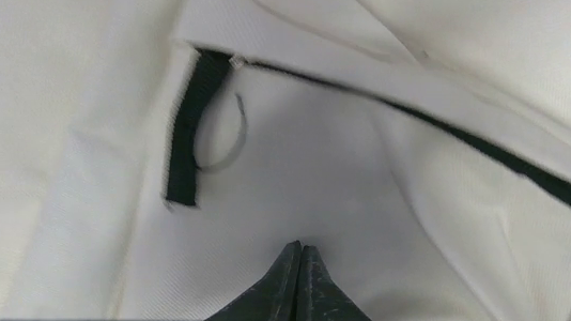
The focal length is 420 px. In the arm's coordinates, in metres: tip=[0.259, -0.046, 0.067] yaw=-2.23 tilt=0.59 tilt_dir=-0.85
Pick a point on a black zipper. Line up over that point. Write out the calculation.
Black zipper: at (213, 67)
Spot straight below the gripper: (303, 253)
Gap right in the image ~ -0.028 m
Gap up in the image ~ 0.063 m
Image right, in the arm's axes = (cos(yaw), sin(yaw)) = (cos(-2.23), sin(-2.23)) = (-0.612, -0.790)
Image up, in the arm's axes = (-sin(yaw), cos(yaw)) = (0.790, -0.612)
Move = gap right * image right + gap up * image up = -0.028 * (-0.612, -0.790) + 0.063 * (0.790, -0.612) = (0.067, -0.016) m
New position = tip + move = (0.259, -0.046) + (0.067, -0.016) = (0.326, -0.062) m
Length of the move = sqrt(0.067**2 + (-0.016)**2) = 0.069 m
Lined up already (within 0.02 m)? 0.069 >= 0.02, so no
